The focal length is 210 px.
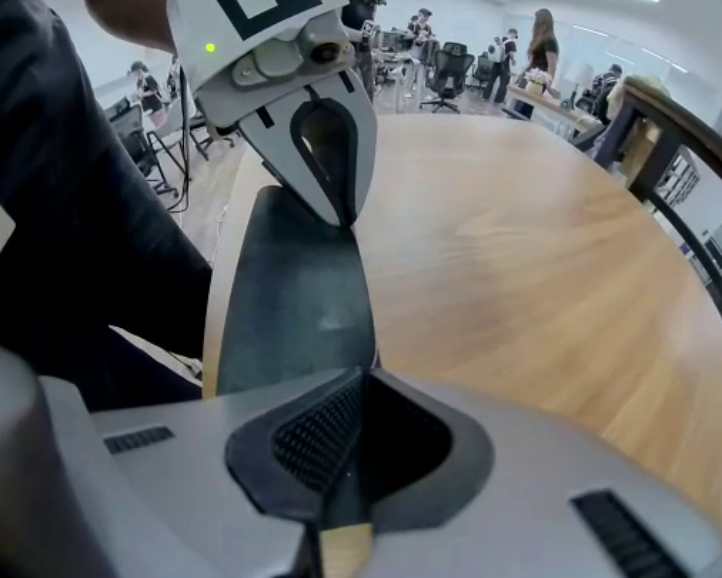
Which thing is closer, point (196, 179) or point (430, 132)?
point (430, 132)

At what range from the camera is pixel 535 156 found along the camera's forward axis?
28.4 cm

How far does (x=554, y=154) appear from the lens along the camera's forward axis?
299mm

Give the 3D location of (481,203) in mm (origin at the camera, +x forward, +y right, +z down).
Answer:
(207, 135, -93)

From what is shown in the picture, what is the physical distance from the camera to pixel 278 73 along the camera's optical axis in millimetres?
79

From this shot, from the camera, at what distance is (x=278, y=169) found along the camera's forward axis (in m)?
0.117

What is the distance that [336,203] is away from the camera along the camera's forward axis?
0.478 ft

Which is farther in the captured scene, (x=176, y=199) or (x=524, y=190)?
(x=176, y=199)

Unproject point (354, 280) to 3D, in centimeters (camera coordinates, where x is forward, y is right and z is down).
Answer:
(14.6, -0.4, -0.6)

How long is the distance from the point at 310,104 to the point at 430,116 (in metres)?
0.415

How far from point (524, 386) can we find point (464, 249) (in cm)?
11.8

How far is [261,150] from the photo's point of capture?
0.105m

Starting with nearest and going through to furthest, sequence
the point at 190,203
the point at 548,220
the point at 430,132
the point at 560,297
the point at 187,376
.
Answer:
the point at 560,297 → the point at 548,220 → the point at 430,132 → the point at 187,376 → the point at 190,203

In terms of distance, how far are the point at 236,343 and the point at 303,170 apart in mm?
120

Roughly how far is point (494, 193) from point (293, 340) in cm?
26.5

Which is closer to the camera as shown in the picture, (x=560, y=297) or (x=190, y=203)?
(x=560, y=297)

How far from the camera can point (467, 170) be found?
0.244 meters

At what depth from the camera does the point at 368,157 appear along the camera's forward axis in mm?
142

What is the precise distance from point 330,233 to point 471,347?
12.9 centimetres

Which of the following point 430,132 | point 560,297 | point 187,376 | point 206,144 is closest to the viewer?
point 560,297

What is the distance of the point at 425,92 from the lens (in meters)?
2.354

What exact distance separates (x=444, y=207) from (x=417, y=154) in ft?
0.409

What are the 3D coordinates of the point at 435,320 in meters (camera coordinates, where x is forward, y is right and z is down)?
(0.144, 0.052, 0.022)
